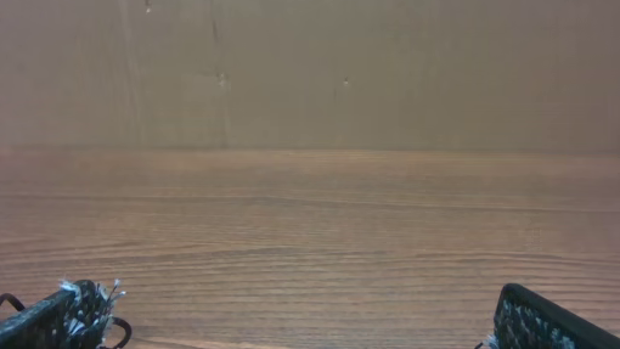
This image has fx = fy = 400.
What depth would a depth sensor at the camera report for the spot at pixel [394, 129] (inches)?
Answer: 23.9 inches
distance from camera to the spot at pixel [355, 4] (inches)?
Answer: 20.9 inches
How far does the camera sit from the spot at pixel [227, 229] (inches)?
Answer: 17.4 inches
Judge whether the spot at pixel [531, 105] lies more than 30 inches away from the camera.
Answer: no
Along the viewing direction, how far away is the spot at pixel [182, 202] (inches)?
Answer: 19.4 inches
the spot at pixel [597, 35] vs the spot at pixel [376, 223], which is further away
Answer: the spot at pixel [597, 35]
